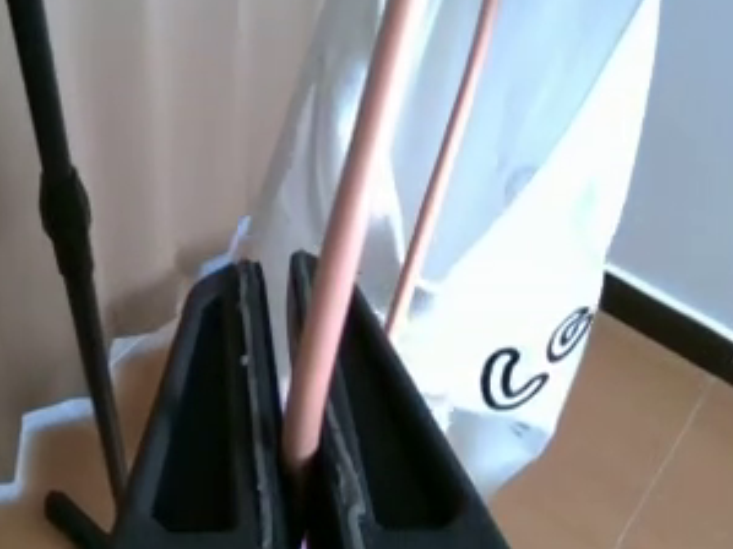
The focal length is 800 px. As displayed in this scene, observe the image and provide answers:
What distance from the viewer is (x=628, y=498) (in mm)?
1306

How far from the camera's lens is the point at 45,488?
47.89 inches

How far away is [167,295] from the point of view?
4.224ft

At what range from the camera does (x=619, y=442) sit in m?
1.375

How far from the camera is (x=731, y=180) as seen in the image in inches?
49.89

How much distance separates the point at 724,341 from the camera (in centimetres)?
140.7
